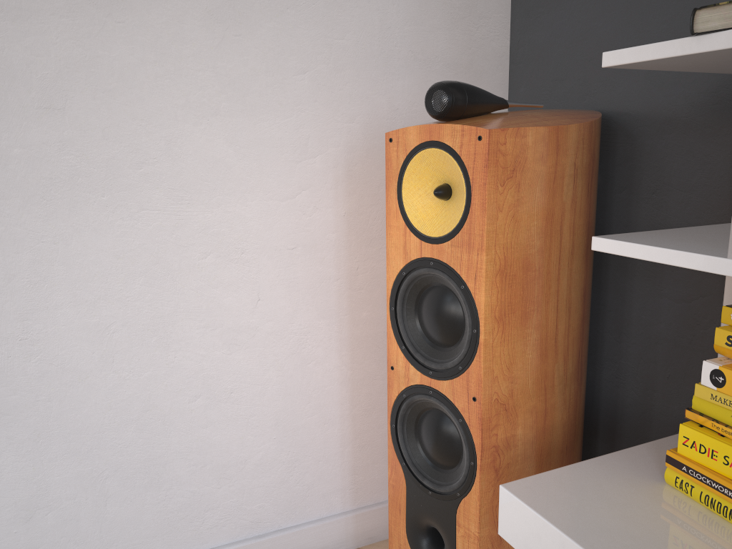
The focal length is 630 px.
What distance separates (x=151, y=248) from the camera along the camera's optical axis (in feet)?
4.13

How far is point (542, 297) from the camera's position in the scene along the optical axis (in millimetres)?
1079

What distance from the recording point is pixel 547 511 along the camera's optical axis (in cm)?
85

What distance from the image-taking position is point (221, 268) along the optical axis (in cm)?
133

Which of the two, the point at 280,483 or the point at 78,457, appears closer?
the point at 78,457

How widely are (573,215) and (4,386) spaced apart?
3.58ft

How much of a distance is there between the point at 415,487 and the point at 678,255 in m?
0.68

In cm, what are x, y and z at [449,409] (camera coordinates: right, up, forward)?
(15, -24, 111)

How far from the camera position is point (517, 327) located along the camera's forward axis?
106 centimetres

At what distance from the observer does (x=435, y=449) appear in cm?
117

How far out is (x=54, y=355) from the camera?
47.9 inches

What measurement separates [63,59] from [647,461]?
1.20 metres

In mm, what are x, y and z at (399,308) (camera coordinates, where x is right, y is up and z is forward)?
(62, -63, 1183)

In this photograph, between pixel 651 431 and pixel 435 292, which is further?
pixel 651 431

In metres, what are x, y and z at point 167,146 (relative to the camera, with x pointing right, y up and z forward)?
(-0.39, 0.25, 1.24)

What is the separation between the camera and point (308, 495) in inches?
59.4

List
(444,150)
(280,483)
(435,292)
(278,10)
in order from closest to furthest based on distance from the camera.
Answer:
1. (444,150)
2. (435,292)
3. (278,10)
4. (280,483)

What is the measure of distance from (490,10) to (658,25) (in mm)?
446

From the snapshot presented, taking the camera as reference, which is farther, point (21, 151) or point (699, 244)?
point (21, 151)

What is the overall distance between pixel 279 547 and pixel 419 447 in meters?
0.50

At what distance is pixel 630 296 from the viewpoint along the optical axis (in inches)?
49.8

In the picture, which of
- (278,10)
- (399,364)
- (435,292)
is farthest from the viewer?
(278,10)

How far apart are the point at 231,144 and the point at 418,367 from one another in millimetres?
584
